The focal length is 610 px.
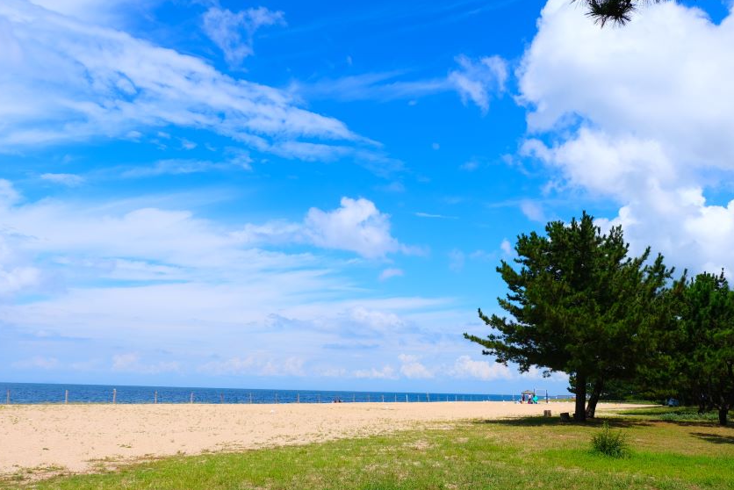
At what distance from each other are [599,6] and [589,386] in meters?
38.8

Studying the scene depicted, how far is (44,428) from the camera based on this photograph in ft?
97.7

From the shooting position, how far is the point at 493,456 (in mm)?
19573

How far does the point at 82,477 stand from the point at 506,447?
14.3 m

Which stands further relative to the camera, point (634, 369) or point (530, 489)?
point (634, 369)

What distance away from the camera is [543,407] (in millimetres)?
73643

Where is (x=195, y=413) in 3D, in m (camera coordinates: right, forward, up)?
(-13.29, 47.09, -13.04)

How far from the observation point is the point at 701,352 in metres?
32.6

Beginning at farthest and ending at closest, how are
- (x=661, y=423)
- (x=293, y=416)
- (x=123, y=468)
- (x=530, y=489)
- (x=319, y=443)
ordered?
(x=293, y=416) > (x=661, y=423) > (x=319, y=443) > (x=123, y=468) > (x=530, y=489)

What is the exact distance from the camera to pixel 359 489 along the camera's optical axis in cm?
1331

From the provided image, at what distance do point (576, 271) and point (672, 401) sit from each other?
4974 cm

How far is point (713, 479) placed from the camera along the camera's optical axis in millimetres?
14960

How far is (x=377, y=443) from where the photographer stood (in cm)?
2375

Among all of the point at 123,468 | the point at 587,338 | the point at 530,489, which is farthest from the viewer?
the point at 587,338

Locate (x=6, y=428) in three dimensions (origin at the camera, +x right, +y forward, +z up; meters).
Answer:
(-17.38, 29.43, -8.88)

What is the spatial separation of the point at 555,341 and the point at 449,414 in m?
21.1

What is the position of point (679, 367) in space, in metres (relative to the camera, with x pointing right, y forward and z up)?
(17.18, 33.21, -6.75)

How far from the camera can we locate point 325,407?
64.9 meters

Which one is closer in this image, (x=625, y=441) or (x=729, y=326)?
(x=625, y=441)

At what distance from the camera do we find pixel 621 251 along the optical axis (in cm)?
3641

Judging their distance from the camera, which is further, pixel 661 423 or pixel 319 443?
pixel 661 423

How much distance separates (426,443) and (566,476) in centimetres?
883

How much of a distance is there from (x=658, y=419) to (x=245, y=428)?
2754 centimetres
